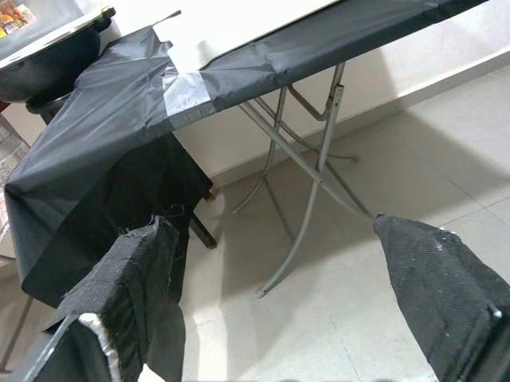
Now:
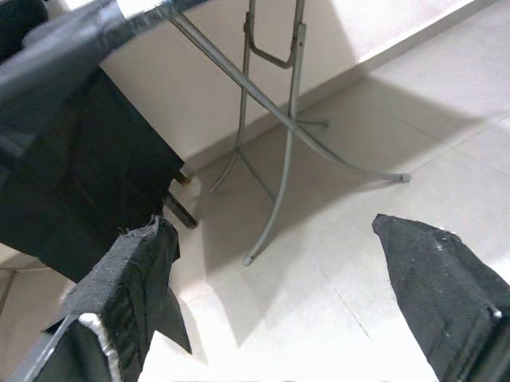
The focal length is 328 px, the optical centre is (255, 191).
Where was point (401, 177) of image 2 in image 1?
hidden
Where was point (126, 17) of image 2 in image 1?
[168, 114]
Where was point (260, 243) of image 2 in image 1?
[275, 279]
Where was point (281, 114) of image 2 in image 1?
[309, 168]
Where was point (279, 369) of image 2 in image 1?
out of view
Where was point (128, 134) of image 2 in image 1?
[161, 158]
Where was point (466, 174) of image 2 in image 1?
[494, 240]
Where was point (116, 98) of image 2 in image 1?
hidden
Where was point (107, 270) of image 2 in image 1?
on the gripper
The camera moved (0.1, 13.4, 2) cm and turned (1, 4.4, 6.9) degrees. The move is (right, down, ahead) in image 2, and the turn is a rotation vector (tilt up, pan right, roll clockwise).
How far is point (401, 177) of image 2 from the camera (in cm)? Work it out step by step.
Match in image 1: hidden, so can't triangulate
Estimated depth ≈ 104.7 cm
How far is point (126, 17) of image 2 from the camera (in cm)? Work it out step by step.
Match in image 1: (168, 114)
Lens distortion: small
Without the rotation = (168, 114) rotated by (-1, -4.4, -6.9) degrees = (132, 131)
Disparity in y = 131 − 17 = 114 px
Pixels from centre = 131 − 191 = -60 px
Depth = (focal length × move down − pixels from centre × move ahead) ÷ disparity = (328 × 13.4 − (-60) × 2) ÷ 114 = (4395.2 − (-120)) ÷ 114 = 4515.2 ÷ 114 = 39.6 cm
